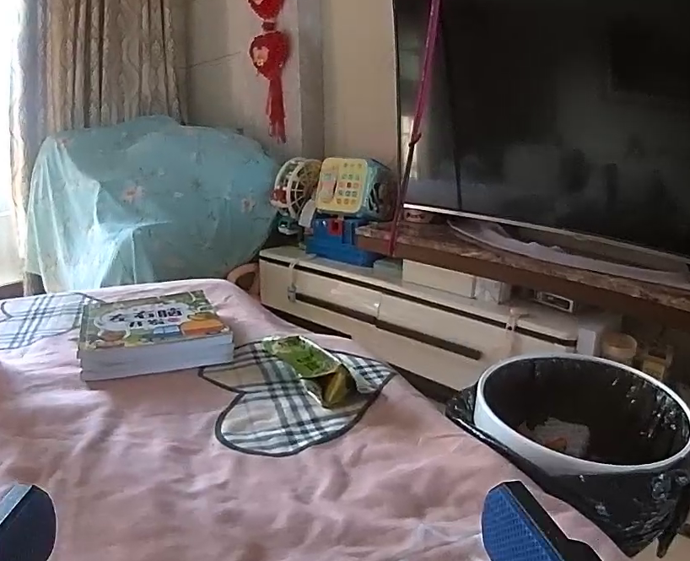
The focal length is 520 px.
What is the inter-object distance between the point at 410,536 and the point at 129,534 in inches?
6.62

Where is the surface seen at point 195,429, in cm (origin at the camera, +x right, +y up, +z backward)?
(-11.7, -11.7, -38.7)

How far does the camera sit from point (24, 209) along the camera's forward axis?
2066 millimetres

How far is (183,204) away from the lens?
1787 millimetres

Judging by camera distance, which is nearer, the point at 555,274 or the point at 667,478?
the point at 667,478

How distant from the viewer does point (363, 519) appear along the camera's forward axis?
0.961ft

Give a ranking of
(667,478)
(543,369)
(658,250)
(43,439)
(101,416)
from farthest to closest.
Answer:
(658,250), (543,369), (101,416), (43,439), (667,478)

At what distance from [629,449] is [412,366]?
3.394ft

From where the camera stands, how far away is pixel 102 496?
0.962ft

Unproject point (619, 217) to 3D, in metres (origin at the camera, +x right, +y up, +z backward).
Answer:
(0.709, 0.176, -1.201)

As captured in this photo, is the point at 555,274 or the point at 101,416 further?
the point at 555,274

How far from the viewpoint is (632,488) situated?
29.4cm

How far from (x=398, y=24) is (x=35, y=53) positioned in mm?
1688

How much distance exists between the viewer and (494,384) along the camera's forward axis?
44.9 cm

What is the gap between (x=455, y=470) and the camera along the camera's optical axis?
33.7cm

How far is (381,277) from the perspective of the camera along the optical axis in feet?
5.080

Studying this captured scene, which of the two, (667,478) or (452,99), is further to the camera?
(452,99)

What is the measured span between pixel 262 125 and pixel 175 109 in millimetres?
732

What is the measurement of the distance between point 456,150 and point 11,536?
155.6cm

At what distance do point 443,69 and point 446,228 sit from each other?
48.7cm

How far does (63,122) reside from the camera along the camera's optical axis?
2177mm

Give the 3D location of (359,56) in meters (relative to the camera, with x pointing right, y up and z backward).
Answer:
(0.079, 0.855, -1.863)

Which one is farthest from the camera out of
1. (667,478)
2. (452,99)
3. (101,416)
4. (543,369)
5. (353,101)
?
(353,101)
